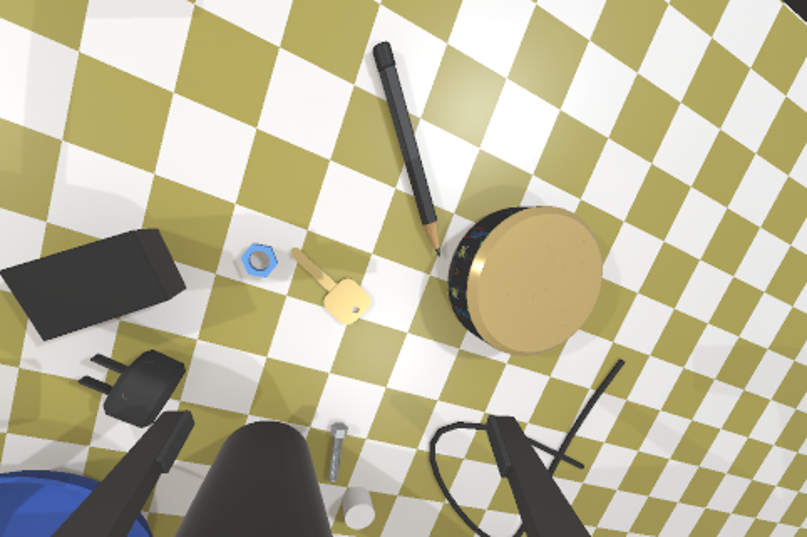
the can distance along gripper axis - 8.9 cm
claw tip to the cup distance - 5.3 cm
gripper-frame in-plane end effector move to the bolt - left 1.3 cm, then down 9.5 cm
the bolt distance along gripper axis - 6.4 cm
TCP correction for the nut - left 5.1 cm, then up 1.8 cm
sideways and up-down end effector shift to the can - right 9.4 cm, then up 1.2 cm
closer object to fingertips the key vs the block - the key
